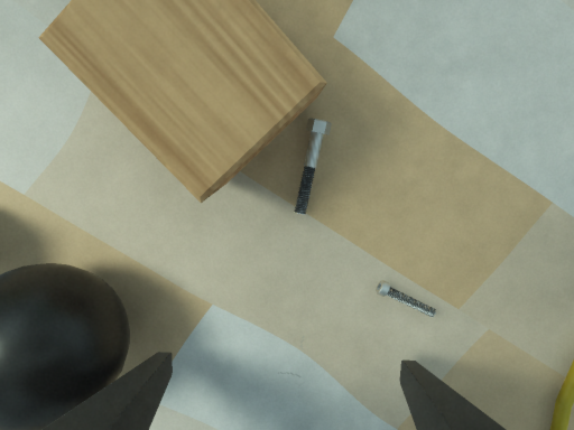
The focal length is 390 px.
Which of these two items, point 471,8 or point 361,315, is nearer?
point 471,8

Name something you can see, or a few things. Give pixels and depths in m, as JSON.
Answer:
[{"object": "ball", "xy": [56, 342], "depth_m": 0.118}, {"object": "bolt", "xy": [404, 298], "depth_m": 0.160}, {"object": "block", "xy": [188, 78], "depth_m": 0.103}]

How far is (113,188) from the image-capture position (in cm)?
15.7

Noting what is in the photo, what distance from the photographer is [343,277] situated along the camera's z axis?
0.535ft

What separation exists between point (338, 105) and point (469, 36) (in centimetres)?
5.3

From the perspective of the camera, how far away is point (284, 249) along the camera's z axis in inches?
6.34

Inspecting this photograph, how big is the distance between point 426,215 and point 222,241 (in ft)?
0.27

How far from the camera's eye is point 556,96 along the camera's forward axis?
0.15 meters

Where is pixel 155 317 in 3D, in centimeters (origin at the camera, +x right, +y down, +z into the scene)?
(-5.6, 4.4, 16.8)

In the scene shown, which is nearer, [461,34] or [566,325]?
[461,34]

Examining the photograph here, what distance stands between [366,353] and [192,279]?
81 millimetres

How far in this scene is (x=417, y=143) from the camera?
15.2 centimetres

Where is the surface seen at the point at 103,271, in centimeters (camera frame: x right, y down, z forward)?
(-7.6, 2.4, 16.4)

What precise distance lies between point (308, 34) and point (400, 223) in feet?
0.26

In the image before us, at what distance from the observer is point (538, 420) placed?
17.6cm

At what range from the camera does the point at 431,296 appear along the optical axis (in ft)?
0.54

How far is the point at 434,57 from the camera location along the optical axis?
14.6cm
